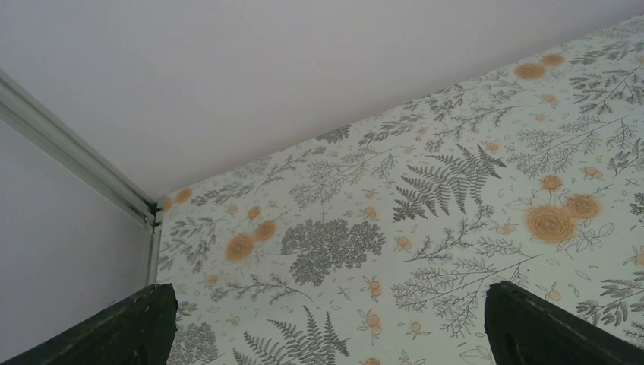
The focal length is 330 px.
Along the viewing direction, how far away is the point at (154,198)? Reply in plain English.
It's 22.0 inches away.
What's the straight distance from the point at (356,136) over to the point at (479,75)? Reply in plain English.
It comes to 8.9 inches.
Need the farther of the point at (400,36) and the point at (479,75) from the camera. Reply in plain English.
The farther one is the point at (479,75).
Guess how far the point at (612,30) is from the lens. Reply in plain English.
About 19.6 inches.
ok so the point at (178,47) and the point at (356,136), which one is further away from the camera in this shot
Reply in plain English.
The more distant is the point at (356,136).
